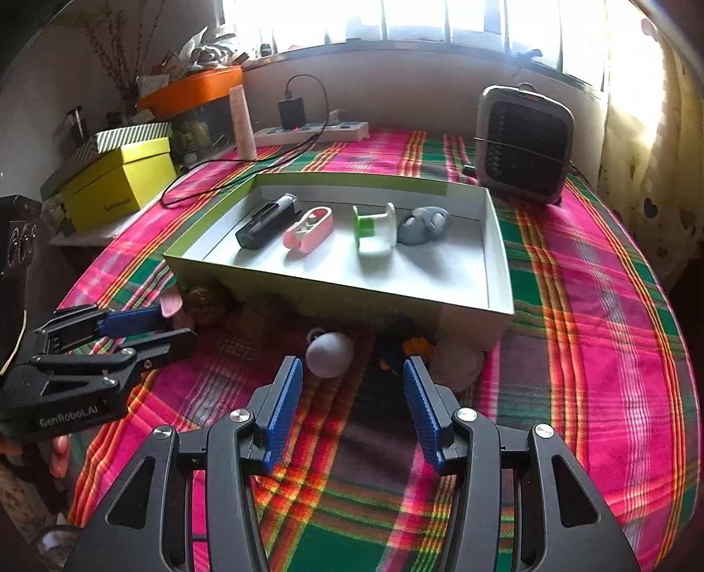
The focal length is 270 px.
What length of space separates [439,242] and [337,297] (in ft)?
0.37

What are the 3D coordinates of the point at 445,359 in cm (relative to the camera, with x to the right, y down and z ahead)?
(4.7, 3.2, 12.5)

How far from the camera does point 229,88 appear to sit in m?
0.45

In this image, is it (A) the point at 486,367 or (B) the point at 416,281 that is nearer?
(A) the point at 486,367

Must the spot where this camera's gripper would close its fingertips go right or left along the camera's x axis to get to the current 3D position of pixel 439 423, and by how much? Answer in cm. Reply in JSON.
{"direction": "right", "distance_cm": 2.6}

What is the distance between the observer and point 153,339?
12.1 centimetres

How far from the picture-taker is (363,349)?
0.499 ft

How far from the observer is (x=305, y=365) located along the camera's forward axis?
0.15m

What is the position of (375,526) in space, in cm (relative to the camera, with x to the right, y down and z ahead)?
(1.1, 10.2, 8.6)

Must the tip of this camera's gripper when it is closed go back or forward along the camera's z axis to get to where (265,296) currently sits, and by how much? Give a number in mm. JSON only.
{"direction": "forward", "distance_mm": 30}

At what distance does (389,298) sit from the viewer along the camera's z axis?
0.434ft

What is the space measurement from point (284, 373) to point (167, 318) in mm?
109

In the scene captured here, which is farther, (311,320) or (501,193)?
(501,193)

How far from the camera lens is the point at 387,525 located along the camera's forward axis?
8.6 centimetres

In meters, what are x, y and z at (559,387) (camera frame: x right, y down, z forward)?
(0.124, 0.055, 0.118)

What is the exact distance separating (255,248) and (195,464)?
0.18 metres

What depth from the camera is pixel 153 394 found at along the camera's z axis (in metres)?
0.14

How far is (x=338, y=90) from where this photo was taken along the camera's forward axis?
19.62 inches

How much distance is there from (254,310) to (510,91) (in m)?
0.32

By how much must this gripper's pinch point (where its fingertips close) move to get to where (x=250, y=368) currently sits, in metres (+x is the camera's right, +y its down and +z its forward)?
(-0.060, 0.006, 0.019)

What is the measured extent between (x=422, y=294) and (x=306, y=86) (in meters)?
0.62

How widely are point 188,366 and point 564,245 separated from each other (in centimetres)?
33.6

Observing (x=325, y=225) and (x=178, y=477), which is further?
(x=325, y=225)

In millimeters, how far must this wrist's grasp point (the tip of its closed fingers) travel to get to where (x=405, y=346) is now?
28

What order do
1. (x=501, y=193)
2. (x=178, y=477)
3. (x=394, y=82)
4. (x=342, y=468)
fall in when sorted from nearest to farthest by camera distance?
(x=178, y=477)
(x=342, y=468)
(x=501, y=193)
(x=394, y=82)

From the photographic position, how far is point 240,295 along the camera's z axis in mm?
172

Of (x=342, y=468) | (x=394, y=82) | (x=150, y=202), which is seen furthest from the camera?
(x=394, y=82)
